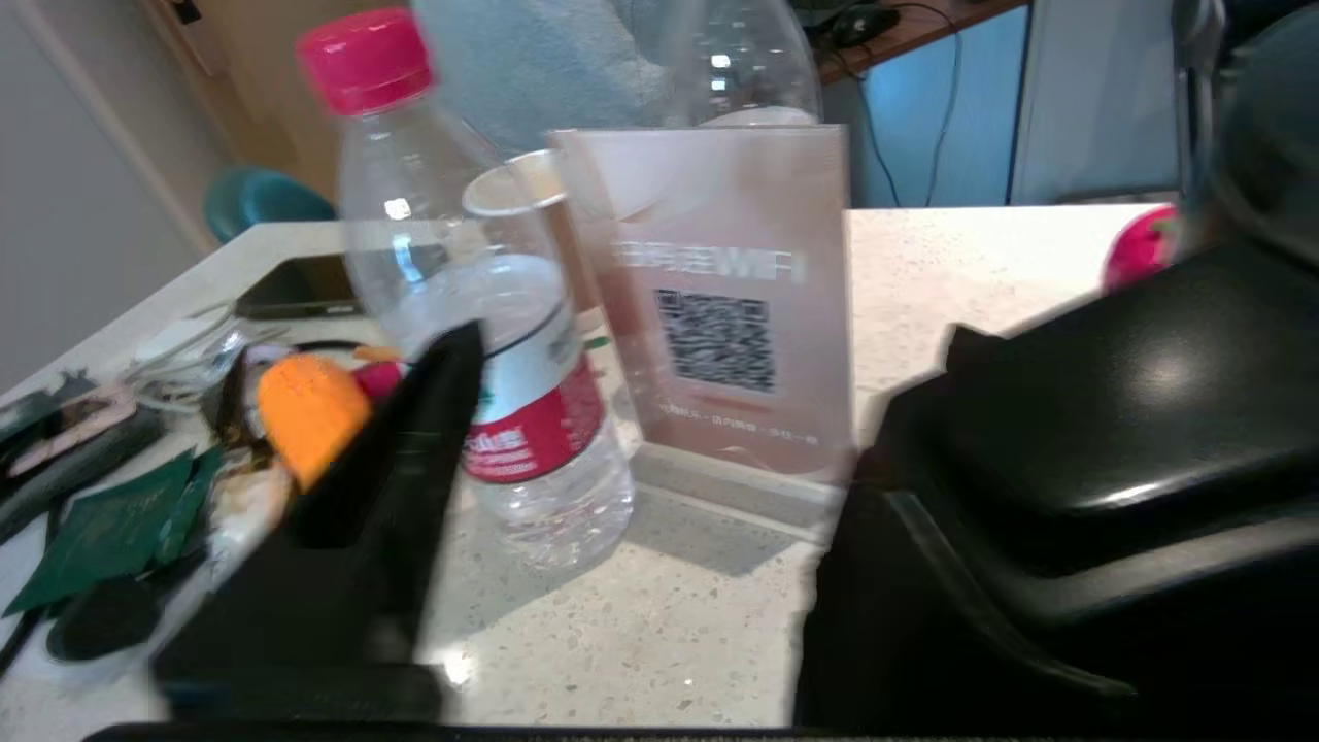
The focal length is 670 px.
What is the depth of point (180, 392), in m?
0.423
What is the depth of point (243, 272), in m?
0.602
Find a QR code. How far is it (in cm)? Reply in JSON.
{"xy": [716, 326], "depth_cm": 24.6}
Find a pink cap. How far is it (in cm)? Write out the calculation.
Location: (364, 53)
Edges: (312, 82), (421, 42)
Size in pixels = √((421 − 312)² + (82 − 42)²) = 116 px
Real size ≈ 3.0 cm
Depth = focal length × real size ÷ size in pixels = 670 × 3.0 ÷ 116 = 17.3 cm
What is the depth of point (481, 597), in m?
0.276
